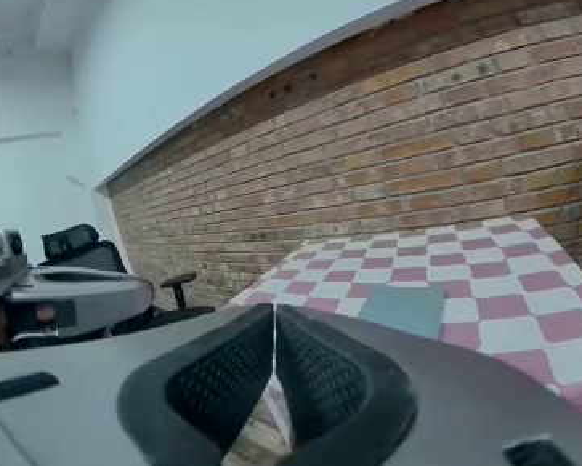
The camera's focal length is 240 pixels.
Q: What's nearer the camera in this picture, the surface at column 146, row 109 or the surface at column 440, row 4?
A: I'd say the surface at column 440, row 4.
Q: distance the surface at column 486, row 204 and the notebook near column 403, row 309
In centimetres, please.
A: It comes to 48.9 centimeters.
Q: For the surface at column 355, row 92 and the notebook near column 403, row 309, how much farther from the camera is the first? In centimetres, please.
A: The gap is 27.5 centimeters.
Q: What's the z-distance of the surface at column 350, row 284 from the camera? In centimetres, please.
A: 60.5 centimeters or so.
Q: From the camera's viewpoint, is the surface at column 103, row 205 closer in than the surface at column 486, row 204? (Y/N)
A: N
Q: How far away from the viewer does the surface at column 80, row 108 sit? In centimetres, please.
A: The surface at column 80, row 108 sits about 176.2 centimeters away.
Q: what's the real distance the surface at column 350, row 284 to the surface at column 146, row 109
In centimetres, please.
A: Straight line: 138.5 centimeters.
